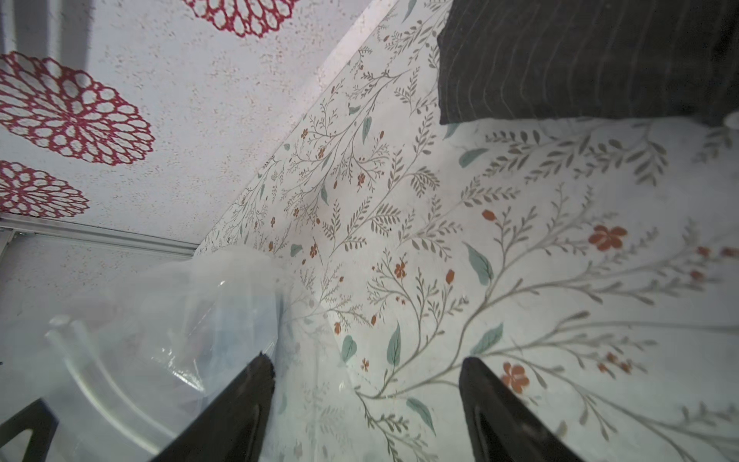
Distance from the fingertips to the folded shirt located at (580, 61): 18.4 centimeters.
